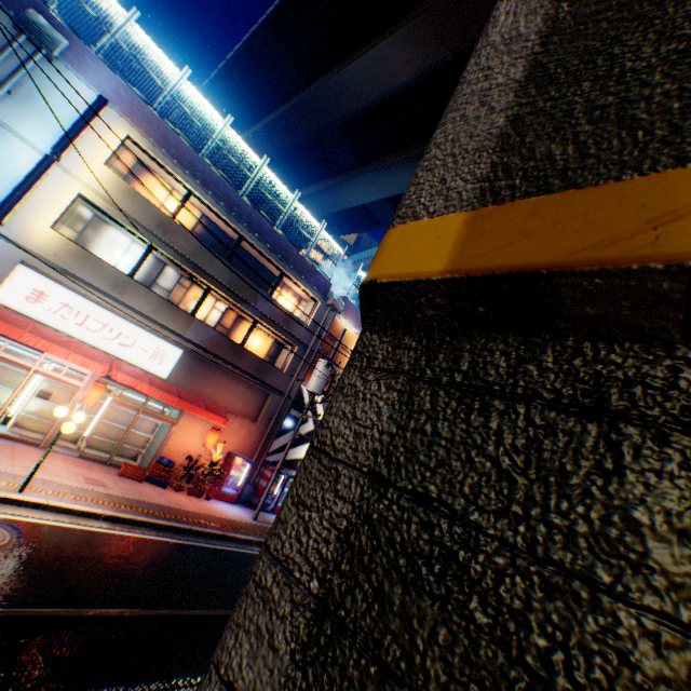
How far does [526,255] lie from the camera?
112 cm

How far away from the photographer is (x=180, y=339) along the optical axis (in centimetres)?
1495

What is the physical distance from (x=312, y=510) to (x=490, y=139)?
1730 mm

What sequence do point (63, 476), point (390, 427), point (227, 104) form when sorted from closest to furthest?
point (390, 427), point (63, 476), point (227, 104)

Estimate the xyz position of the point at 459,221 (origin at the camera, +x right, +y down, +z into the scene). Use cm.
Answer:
(46, -50, 140)

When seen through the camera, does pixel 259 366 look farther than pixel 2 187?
Yes

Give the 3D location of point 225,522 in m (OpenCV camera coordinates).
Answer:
(-4.67, 6.85, 13.40)

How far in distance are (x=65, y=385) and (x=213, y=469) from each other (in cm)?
670

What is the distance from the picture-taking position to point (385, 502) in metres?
1.12

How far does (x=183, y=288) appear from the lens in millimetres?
15805

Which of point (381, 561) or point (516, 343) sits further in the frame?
point (516, 343)

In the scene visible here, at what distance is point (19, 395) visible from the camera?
12.6m

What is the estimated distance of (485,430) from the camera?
1.04 meters

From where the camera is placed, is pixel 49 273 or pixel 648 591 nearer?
pixel 648 591

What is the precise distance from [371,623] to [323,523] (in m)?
0.33

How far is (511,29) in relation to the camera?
75.9 inches

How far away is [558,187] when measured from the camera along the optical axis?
1.18 metres

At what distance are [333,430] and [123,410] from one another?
17.2 meters

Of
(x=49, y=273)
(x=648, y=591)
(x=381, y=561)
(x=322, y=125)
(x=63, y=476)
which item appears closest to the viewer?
(x=648, y=591)

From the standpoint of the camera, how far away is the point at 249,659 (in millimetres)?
1139

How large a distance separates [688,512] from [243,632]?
1.34 m

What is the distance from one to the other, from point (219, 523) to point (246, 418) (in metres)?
5.64

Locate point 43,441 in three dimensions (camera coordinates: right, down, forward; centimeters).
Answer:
(-1070, 339, 1225)
